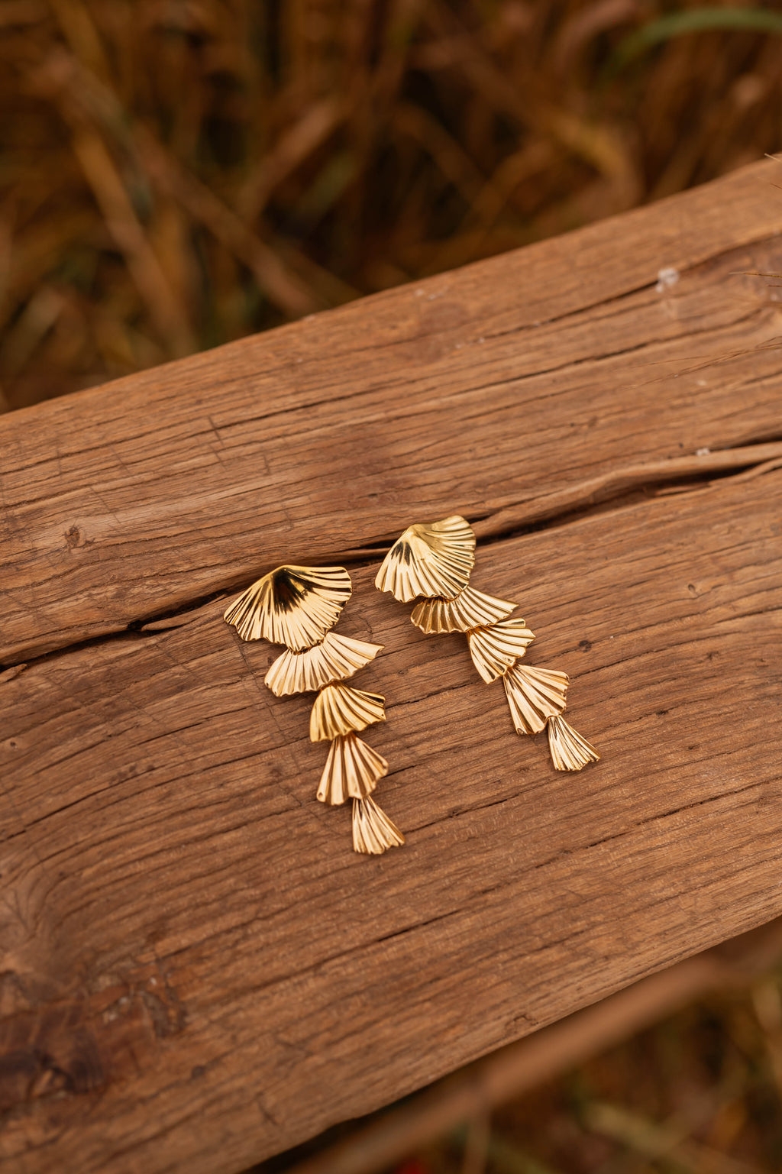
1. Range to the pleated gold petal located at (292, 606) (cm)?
19.3
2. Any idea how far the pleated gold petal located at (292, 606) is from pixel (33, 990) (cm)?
8.2
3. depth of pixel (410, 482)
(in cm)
20.9
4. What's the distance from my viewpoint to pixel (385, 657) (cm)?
19.9
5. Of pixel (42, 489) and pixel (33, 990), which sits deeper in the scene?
pixel (42, 489)
